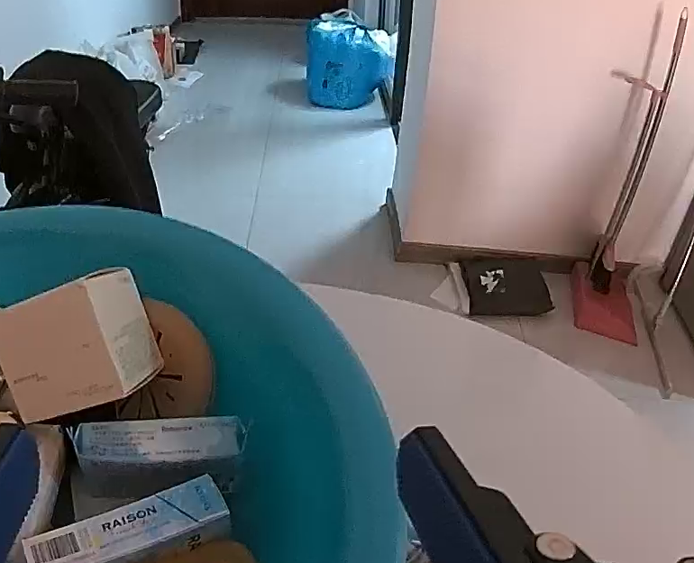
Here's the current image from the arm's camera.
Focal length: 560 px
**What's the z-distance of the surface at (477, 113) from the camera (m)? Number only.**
1.37

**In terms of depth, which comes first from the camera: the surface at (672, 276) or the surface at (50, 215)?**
surface at (50, 215)

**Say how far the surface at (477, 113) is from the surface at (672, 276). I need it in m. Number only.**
0.86

